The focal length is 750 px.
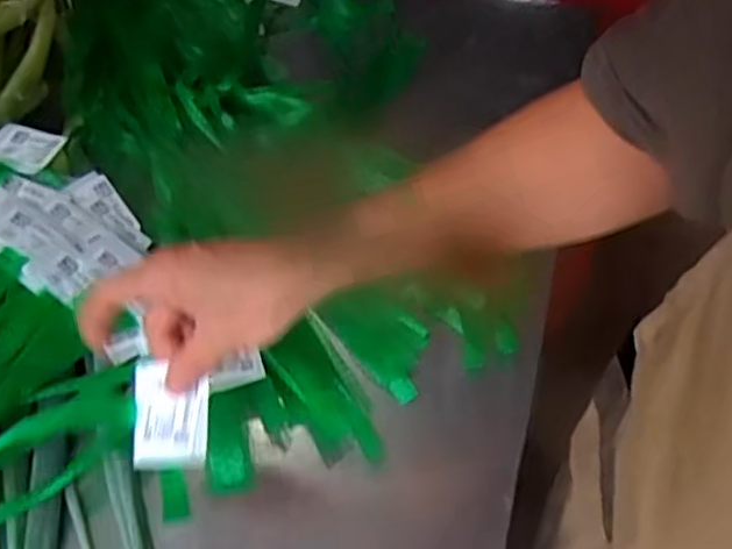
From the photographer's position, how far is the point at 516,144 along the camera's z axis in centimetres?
37.8

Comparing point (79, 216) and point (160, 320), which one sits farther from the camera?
point (79, 216)

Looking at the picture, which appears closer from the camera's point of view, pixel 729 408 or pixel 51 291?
pixel 729 408

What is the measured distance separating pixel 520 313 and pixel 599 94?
0.23 m

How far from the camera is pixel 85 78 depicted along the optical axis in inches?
28.65

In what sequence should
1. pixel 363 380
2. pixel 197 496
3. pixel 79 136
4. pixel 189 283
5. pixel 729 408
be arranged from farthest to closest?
pixel 79 136 → pixel 363 380 → pixel 197 496 → pixel 189 283 → pixel 729 408

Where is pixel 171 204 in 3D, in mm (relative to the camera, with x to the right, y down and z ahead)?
(-168, -61, 642)

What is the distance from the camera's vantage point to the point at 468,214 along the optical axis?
1.259ft

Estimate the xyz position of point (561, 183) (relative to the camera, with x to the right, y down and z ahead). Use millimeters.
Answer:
(98, -46, 378)

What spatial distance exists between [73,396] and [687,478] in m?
0.38

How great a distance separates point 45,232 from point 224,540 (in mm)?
255

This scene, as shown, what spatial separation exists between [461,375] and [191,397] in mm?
206

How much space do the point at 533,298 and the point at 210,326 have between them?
284 millimetres

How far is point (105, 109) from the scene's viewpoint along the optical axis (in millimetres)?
685

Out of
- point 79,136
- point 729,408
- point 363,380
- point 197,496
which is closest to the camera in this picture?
point 729,408

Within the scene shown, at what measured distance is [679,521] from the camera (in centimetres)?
24.4

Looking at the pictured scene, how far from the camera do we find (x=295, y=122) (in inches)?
25.82

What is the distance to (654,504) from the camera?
26.0 centimetres

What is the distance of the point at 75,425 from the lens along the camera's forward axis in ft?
1.33

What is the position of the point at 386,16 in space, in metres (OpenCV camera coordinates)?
(0.024, -0.294, 0.853)

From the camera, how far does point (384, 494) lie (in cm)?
49.7

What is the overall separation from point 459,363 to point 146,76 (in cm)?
39.8

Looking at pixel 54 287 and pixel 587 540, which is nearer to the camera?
pixel 587 540
